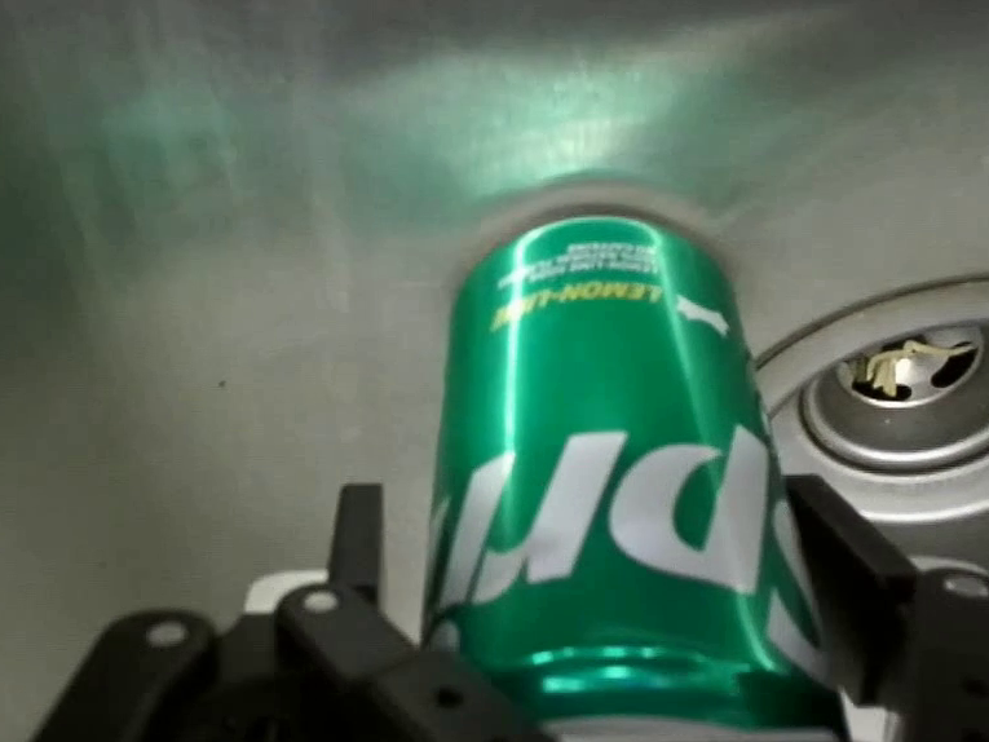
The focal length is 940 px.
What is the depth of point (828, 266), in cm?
18.0
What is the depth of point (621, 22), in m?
0.152
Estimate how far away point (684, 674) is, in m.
0.116
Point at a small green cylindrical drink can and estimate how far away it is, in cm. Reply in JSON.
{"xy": [619, 591], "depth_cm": 12.2}
